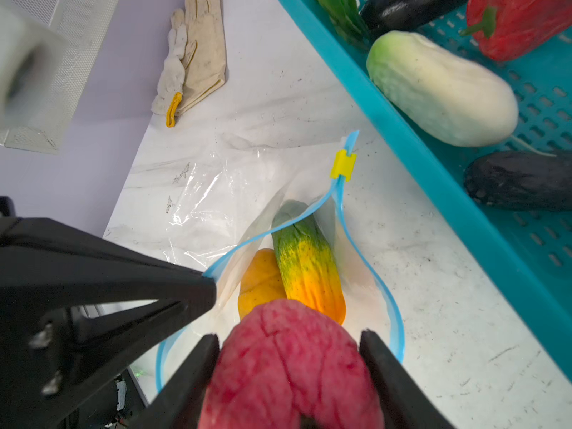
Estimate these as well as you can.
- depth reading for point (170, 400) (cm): 6.4
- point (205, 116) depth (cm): 40.0
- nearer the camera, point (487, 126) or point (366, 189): point (487, 126)
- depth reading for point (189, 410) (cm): 6.9
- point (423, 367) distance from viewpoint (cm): 19.7
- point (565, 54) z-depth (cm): 17.7
